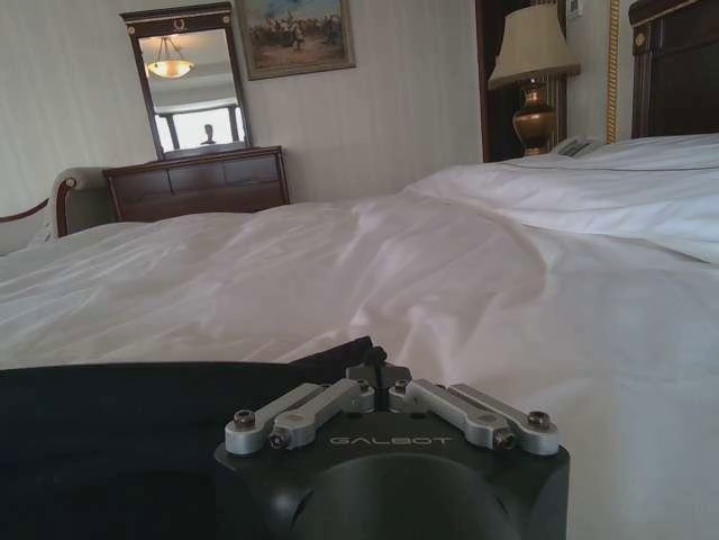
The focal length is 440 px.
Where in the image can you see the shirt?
(135, 428)

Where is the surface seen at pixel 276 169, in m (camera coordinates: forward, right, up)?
(2.938, -0.519, 0.695)

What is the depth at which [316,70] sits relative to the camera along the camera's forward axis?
128.12 inches

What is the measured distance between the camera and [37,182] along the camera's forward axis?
10.635 ft

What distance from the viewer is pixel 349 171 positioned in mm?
3476

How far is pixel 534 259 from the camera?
51.9 cm

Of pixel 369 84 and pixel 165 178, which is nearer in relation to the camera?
pixel 165 178

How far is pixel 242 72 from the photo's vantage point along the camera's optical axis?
319.9cm

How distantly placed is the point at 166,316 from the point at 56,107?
351.6 centimetres

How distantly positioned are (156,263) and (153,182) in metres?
2.43

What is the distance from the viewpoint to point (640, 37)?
1.67 m

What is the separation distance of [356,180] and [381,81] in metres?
0.76

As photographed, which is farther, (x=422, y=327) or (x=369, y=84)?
(x=369, y=84)

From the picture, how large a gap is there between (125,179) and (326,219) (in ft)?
7.83

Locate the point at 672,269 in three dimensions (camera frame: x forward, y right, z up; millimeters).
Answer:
(425, 311, 4)

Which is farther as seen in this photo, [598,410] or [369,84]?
[369,84]

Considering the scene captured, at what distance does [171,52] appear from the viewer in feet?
10.14

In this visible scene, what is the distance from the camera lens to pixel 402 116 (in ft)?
11.20
